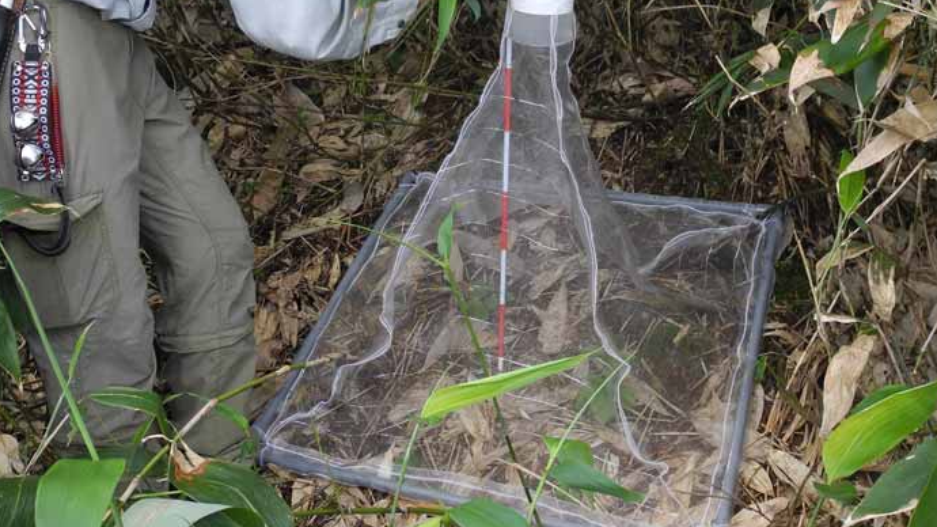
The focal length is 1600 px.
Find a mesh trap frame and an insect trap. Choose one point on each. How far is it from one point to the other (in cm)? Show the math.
Mesh trap frame: pixel (515, 499), depth ≈ 215.6 cm
Insect trap: pixel (541, 302), depth ≈ 236.0 cm
Gap in the image plane ≈ 25.1 cm
Depth gap = 236.0 - 215.6 = 20.4 cm
Total distance = sqrt(gap in the image plane^2 + depth gap^2) = sqrt(25.1^2 + 20.4^2) = 32.3 cm
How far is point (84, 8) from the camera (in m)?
2.160
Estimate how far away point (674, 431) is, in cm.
222.0
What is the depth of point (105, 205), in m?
2.186
